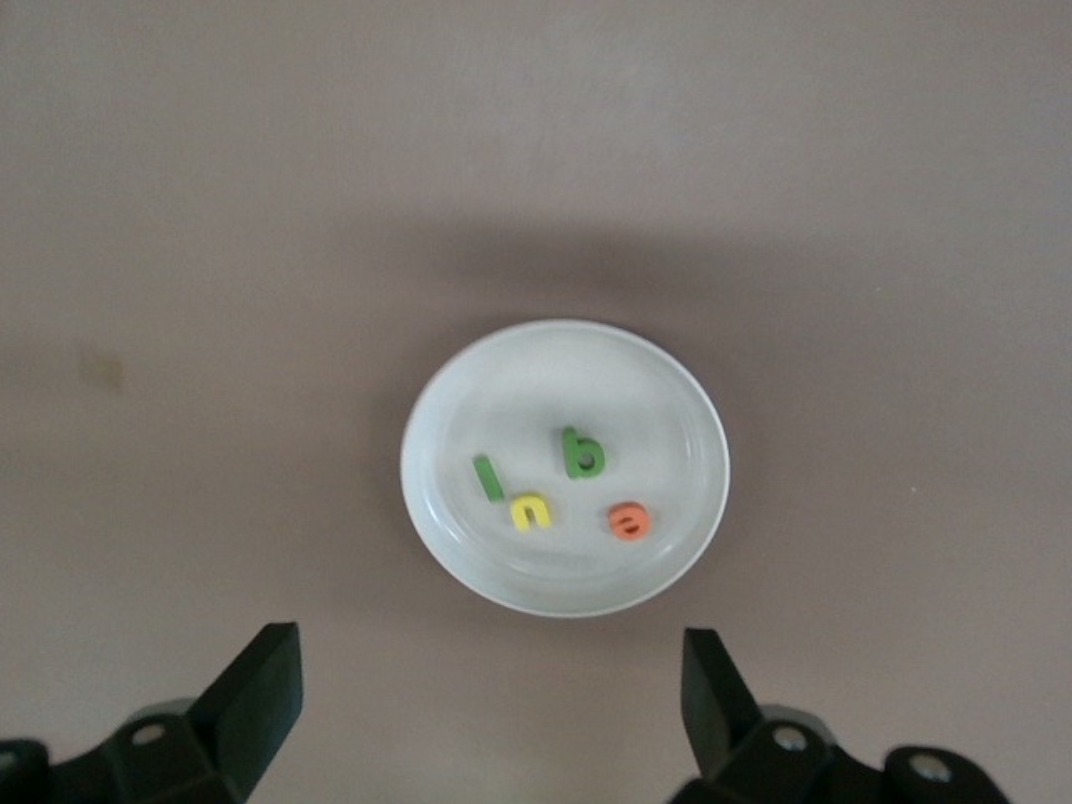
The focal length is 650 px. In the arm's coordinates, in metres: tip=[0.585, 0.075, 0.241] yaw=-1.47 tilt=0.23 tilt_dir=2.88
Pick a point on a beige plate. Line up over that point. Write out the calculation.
Beige plate: pixel (553, 386)
Going straight down, the gripper lands at: (550, 373)
Error right in the picture ≈ 0.002 m
Error up in the picture ≈ -0.008 m
Picture right, in the arm's axes = (cos(yaw), sin(yaw)) = (cos(-1.47), sin(-1.47)) = (0.101, -0.995)
Picture up, in the arm's axes = (-sin(yaw), cos(yaw)) = (0.995, 0.101)
Move = error right * picture right + error up * picture up = 0.002 * (0.101, -0.995) + (-0.008) * (0.995, 0.101) = (-0.008, -0.003) m
Goal = tip + move = (0.585, 0.075) + (-0.008, -0.003) = (0.577, 0.072) m
Length of the move = sqrt((-0.008)^2 + (-0.003)^2) = 0.009 m
Lined up to begin with (within 0.02 m)? 0.009 < 0.02, so yes
